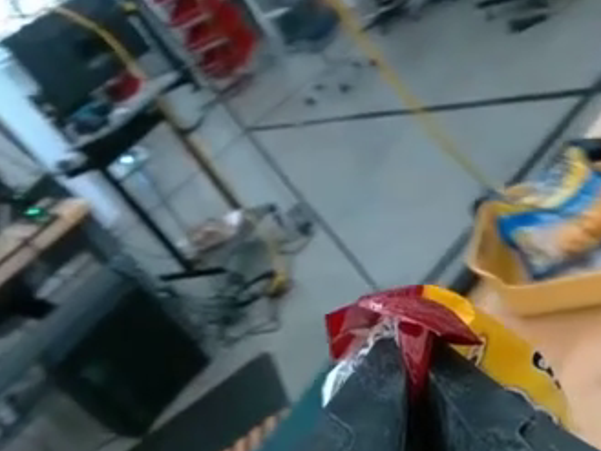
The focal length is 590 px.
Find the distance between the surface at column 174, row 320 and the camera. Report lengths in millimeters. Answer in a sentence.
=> From the viewpoint of this photo, the surface at column 174, row 320 is 2534 millimeters away.
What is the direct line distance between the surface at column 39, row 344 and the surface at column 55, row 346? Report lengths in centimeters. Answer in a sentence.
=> The segment joining the surface at column 39, row 344 and the surface at column 55, row 346 has a length of 11.6 centimeters.
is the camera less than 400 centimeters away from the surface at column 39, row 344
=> yes
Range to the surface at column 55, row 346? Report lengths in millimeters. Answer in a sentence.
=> Measured from the camera, the surface at column 55, row 346 is 2368 millimeters away.
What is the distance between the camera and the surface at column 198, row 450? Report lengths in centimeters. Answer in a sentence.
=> The distance between the lens and the surface at column 198, row 450 is 217.2 centimeters.
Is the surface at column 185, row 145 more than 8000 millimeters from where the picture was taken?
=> no
